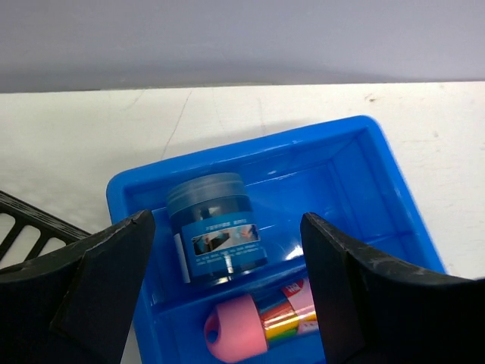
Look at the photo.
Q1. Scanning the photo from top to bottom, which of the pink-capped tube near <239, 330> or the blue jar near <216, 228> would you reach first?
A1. the blue jar

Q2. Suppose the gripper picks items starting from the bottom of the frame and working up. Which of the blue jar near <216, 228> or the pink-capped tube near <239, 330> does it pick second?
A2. the blue jar

